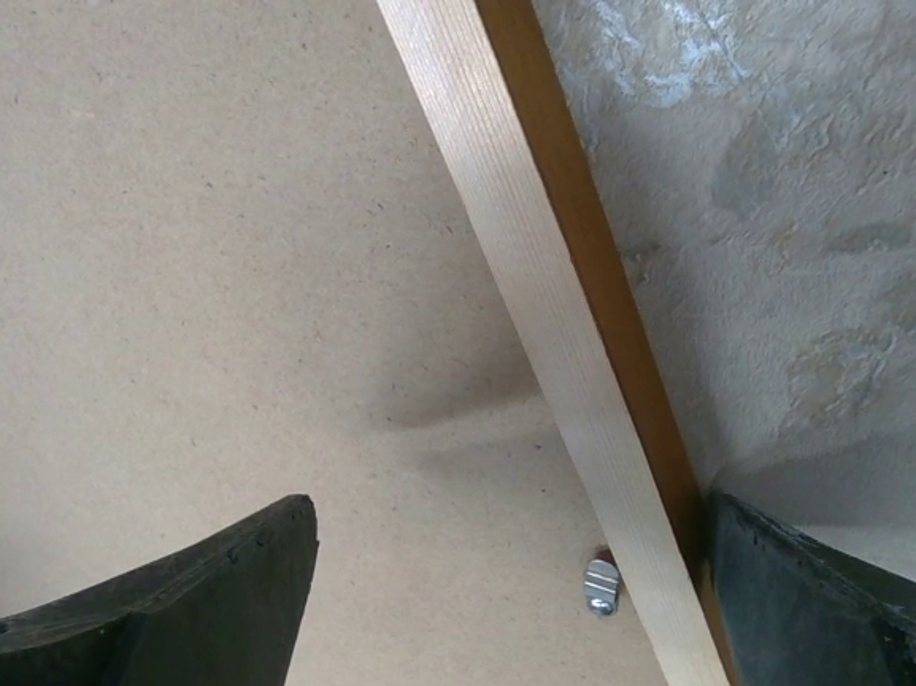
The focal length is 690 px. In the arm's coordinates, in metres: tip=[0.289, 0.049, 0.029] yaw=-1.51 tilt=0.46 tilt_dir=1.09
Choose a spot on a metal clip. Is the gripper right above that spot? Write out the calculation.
Metal clip: pixel (600, 594)
Going straight down, the gripper lands at: (534, 471)
Gap right in the image ~ 0.019 m
Gap up in the image ~ -0.031 m
Image right, in the arm's axes = (cos(yaw), sin(yaw)) = (cos(-1.51), sin(-1.51)) = (0.061, -0.998)
Image up, in the arm's axes = (-sin(yaw), cos(yaw)) = (0.998, 0.061)
Move = gap right * image right + gap up * image up = 0.019 * (0.061, -0.998) + (-0.031) * (0.998, 0.061) = (-0.030, -0.021) m
Goal = tip + move = (0.289, 0.049) + (-0.030, -0.021) = (0.259, 0.028) m
Distance to move = sqrt((-0.030)**2 + (-0.021)**2) = 0.037 m
Lined up (within 0.02 m)? 0.037 >= 0.02, so no
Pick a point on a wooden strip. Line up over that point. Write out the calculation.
Wooden strip: pixel (469, 43)
Going straight down, the gripper lands at: (534, 471)
Gap right in the image ~ -0.010 m
Gap up in the image ~ 0.090 m
Image right, in the arm's axes = (cos(yaw), sin(yaw)) = (cos(-1.51), sin(-1.51)) = (0.061, -0.998)
Image up, in the arm's axes = (-sin(yaw), cos(yaw)) = (0.998, 0.061)
Move = gap right * image right + gap up * image up = -0.010 * (0.061, -0.998) + 0.090 * (0.998, 0.061) = (0.089, 0.015) m
Goal = tip + move = (0.289, 0.049) + (0.089, 0.015) = (0.378, 0.064) m
Distance to move = sqrt(0.089**2 + 0.015**2) = 0.090 m
Lined up to begin with (within 0.02 m)? 0.090 >= 0.02, so no
